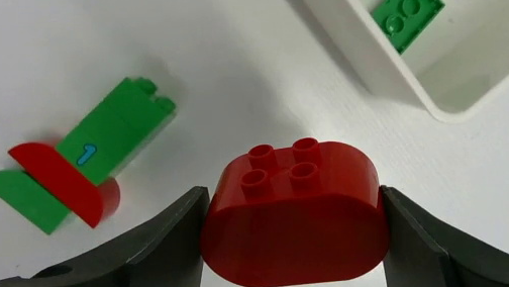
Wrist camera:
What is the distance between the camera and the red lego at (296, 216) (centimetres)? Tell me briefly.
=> Along the camera's viewing axis, the red lego at (296, 216) is 12.3 cm out.
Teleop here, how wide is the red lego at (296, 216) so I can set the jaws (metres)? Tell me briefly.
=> In reality, the red lego at (296, 216) is 0.056 m wide.
